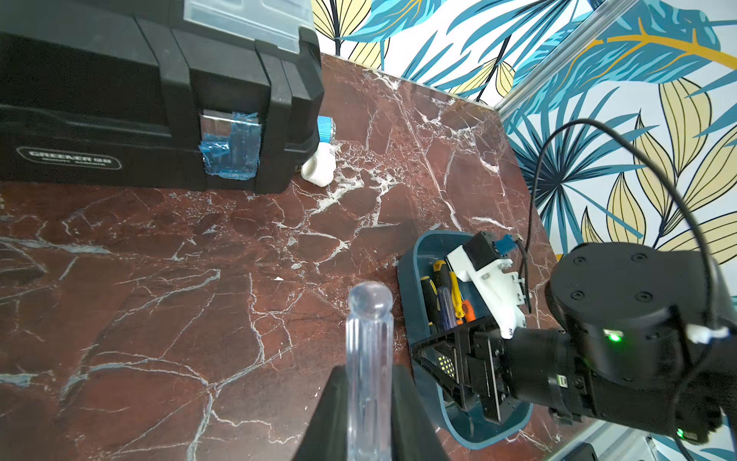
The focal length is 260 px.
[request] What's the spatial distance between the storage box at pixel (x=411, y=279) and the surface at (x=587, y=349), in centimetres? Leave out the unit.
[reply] 21.5
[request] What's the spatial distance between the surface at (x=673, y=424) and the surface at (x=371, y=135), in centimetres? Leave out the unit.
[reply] 46.1
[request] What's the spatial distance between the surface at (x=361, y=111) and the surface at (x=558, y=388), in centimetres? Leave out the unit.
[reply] 46.5
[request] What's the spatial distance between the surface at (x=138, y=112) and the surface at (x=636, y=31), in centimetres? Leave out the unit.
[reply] 87.2
